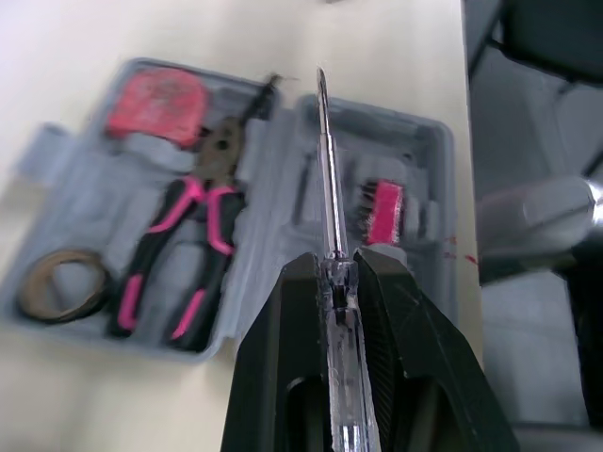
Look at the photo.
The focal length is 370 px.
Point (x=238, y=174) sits 23.5 centimetres from the camera.
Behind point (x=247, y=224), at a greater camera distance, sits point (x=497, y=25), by 67.1 centimetres.
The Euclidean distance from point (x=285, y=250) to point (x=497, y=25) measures 96.7 centimetres.
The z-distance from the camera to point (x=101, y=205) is 22.0 centimetres.
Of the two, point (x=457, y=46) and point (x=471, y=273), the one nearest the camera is point (x=471, y=273).
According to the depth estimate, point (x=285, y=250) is 21.8 centimetres from the camera.
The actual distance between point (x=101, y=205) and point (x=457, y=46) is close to 32.3 centimetres.
